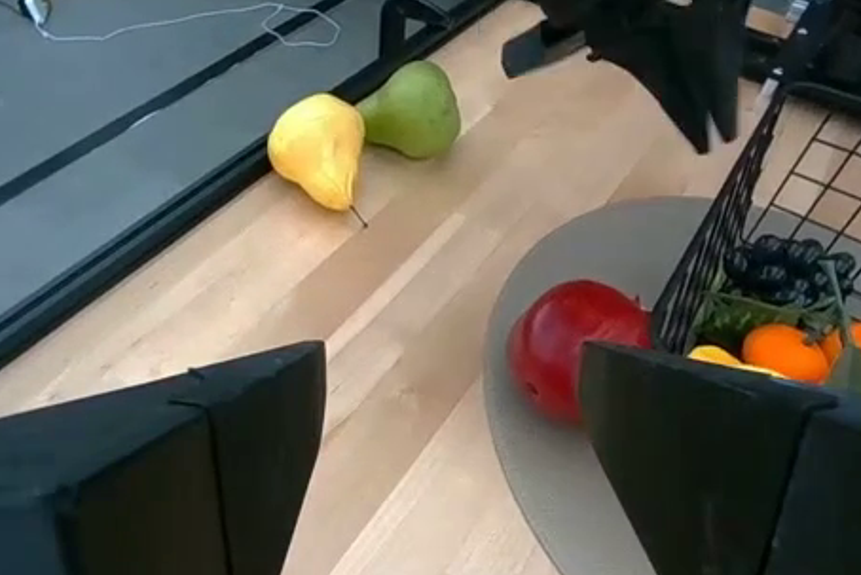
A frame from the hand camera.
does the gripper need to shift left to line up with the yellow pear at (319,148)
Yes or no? Yes.
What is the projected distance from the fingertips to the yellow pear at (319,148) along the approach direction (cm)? Around 40.1 centimetres to go.
